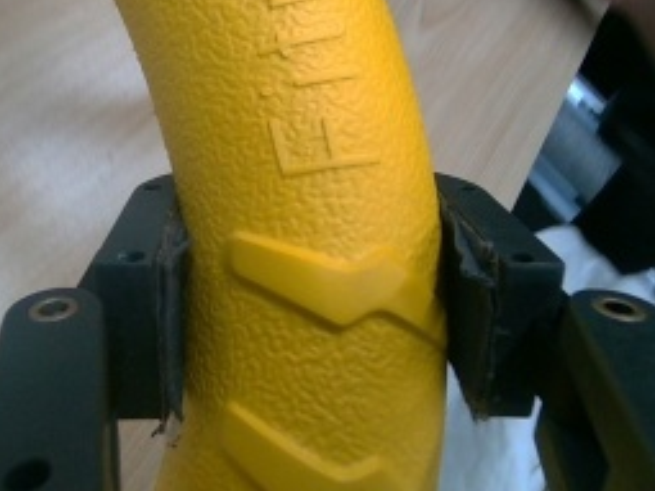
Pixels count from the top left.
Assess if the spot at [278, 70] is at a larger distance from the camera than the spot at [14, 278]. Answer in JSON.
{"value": false}
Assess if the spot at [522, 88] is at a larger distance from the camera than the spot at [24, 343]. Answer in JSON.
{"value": true}
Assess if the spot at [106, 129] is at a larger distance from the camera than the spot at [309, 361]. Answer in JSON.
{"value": true}
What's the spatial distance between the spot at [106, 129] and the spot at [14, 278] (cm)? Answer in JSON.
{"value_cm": 6.6}
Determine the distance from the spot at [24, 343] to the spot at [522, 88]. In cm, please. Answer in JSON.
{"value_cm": 35.9}
